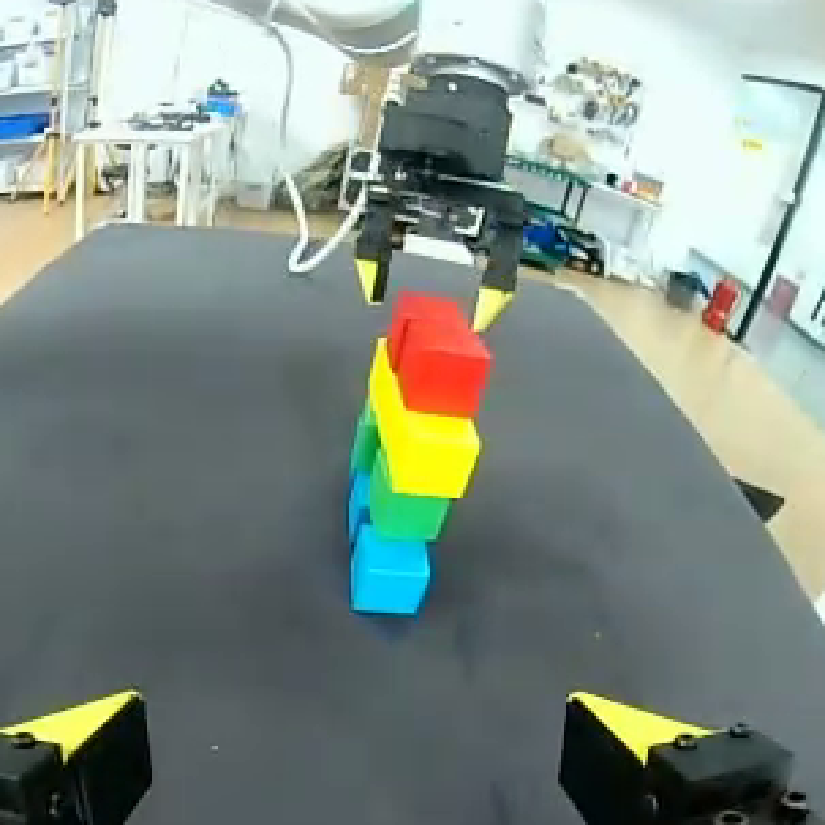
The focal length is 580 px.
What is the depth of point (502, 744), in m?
0.225
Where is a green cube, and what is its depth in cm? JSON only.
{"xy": [398, 518], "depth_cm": 25.4}
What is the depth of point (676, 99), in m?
3.343
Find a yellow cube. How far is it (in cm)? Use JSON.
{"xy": [428, 450], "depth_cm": 23.1}
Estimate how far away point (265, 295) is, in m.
0.532
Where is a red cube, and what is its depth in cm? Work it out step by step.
Location: (447, 363)
Endpoints: (402, 359), (489, 371)
Size in the image = √((489 - 402)² + (371 - 359)²) = 88 px
Physical size ≈ 3.6 cm
Depth = focal length · physical size / size in the image = 580 · 3.6 / 88 = 23.7 cm
